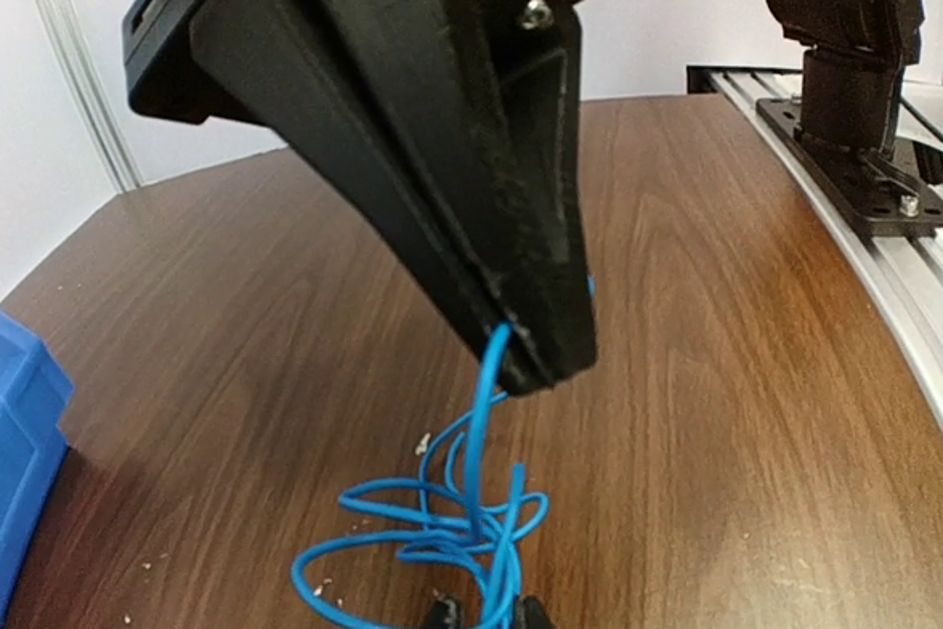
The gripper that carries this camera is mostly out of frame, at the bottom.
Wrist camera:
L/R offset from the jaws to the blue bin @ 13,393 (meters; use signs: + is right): -0.200
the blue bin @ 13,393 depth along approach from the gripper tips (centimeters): 7.9
